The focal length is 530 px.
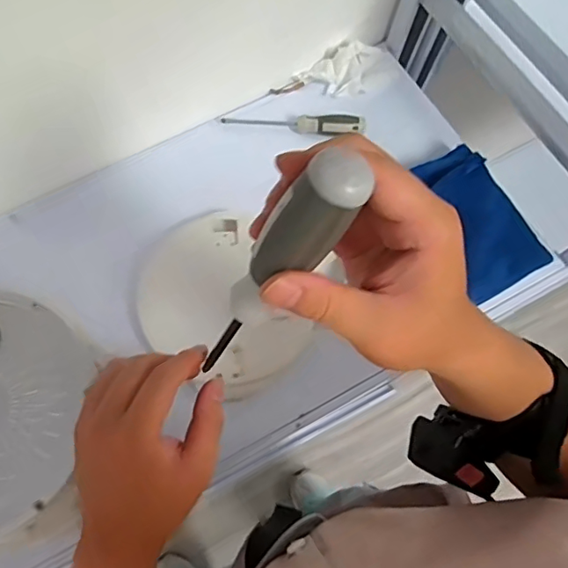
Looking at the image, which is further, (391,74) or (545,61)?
(391,74)

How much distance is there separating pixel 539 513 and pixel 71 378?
1.043 feet

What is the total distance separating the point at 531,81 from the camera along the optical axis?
0.669 metres

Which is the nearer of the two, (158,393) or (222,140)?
(158,393)

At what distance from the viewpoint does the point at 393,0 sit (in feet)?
2.335

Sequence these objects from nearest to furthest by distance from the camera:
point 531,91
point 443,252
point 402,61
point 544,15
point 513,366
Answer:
point 443,252, point 513,366, point 531,91, point 544,15, point 402,61

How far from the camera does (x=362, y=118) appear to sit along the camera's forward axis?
71.2 centimetres

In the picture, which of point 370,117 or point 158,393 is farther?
point 370,117

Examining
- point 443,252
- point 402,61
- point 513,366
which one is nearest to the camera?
point 443,252

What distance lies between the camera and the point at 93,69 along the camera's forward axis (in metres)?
0.748

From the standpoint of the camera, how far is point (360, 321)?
0.250 meters

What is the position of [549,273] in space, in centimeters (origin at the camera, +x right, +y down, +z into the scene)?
(31.8, -1.3, 68.6)

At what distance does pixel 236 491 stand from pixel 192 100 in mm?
1075

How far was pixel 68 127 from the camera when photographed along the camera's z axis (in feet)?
2.513

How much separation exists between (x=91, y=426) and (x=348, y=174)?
0.235 meters

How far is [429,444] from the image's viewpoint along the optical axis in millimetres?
346

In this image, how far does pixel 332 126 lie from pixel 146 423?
50.5cm

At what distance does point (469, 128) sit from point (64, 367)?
3.075 ft

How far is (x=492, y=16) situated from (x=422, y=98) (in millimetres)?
124

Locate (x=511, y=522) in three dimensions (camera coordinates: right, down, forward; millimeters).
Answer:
(124, 132, 312)

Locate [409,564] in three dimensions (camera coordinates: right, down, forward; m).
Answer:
(0.070, 0.162, 0.317)

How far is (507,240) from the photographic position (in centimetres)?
65.2

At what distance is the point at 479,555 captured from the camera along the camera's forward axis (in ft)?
0.967
